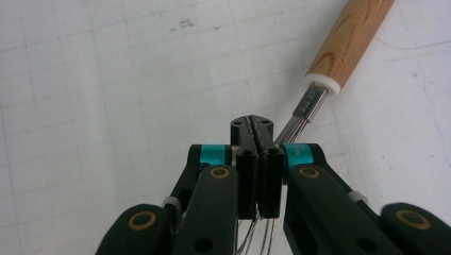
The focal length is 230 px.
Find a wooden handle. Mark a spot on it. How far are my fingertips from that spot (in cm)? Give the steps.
Where the fingertips would meet: at (244, 140), depth ≈ 11.2 cm
Wooden handle: at (364, 13), depth ≈ 12.4 cm
Forward = object depth - fingertip depth = 12.4 - 11.2 = 1.2 cm
Right of the fingertips ≈ 6.6 cm
Down from the fingertips ≈ -6.8 cm
Straight-line distance = sqrt(forward^2 + right^2 + down^2) = sqrt(1.2^2 + 6.6^2 + (-6.8)^2) = 9.6 cm
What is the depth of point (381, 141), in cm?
13.8
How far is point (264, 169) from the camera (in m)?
0.07
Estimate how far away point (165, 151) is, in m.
0.14
